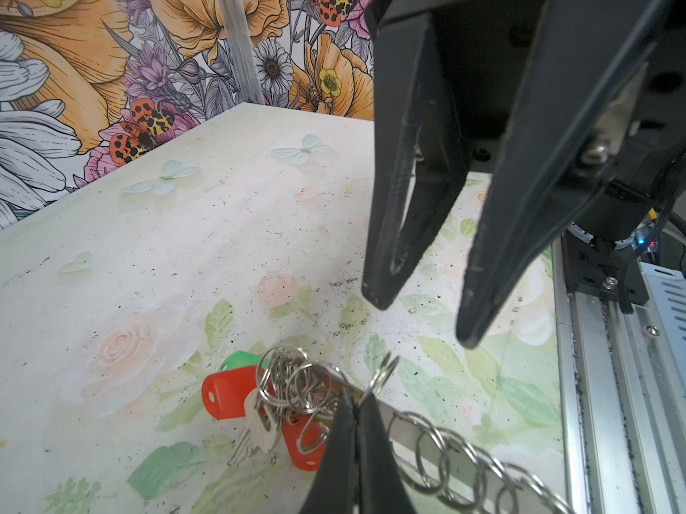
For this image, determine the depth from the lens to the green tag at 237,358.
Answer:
Around 27.4 centimeters
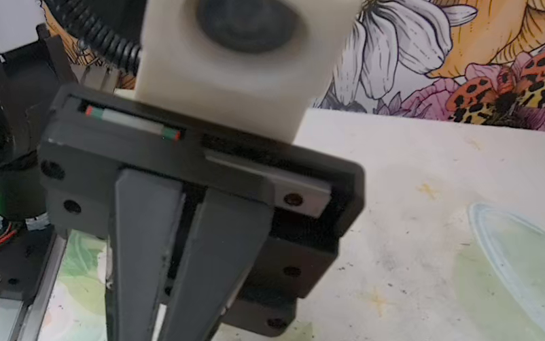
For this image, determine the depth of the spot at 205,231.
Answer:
Around 12.8 centimeters
